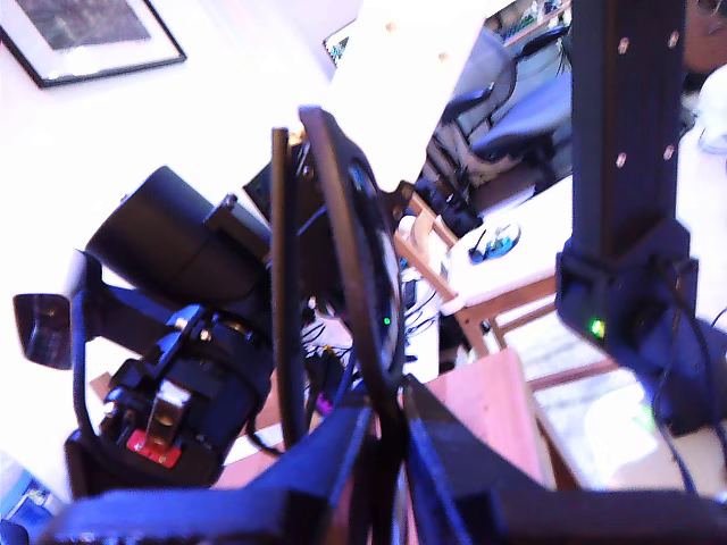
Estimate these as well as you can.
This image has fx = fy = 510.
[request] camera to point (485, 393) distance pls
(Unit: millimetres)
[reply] 539
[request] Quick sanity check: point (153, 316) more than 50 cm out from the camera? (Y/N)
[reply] N
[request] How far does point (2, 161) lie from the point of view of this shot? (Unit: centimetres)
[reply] 132.7
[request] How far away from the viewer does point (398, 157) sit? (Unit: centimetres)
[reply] 26.2
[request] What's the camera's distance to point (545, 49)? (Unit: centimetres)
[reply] 265.0
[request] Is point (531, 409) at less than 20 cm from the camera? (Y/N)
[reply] N
